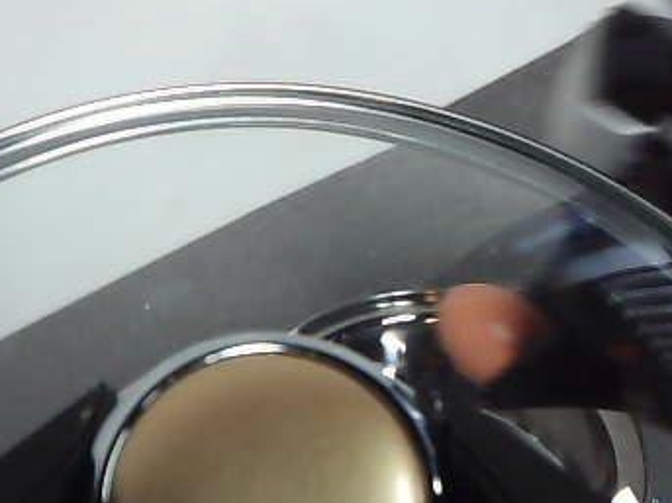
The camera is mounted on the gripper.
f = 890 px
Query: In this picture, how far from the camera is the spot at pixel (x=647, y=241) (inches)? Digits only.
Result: 7.7
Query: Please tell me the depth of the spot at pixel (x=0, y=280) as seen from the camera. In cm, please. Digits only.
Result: 66.1
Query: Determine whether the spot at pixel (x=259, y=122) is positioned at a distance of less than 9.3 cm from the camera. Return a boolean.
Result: false
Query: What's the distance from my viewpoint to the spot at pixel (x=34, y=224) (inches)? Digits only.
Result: 25.4
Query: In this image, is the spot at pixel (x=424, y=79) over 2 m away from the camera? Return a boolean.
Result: false
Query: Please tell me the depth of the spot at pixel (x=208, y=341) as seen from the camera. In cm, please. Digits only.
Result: 11.2
